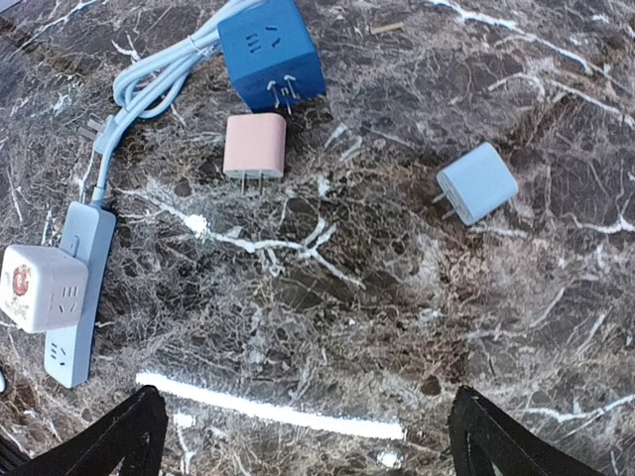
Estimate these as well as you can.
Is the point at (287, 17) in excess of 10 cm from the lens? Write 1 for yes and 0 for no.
1
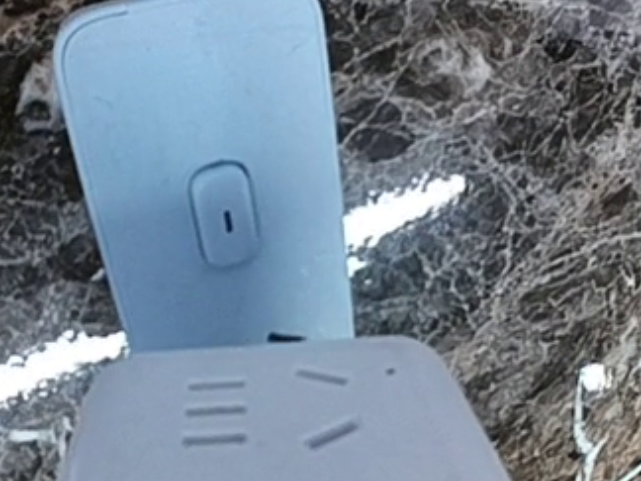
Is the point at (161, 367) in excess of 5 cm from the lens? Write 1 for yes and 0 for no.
1
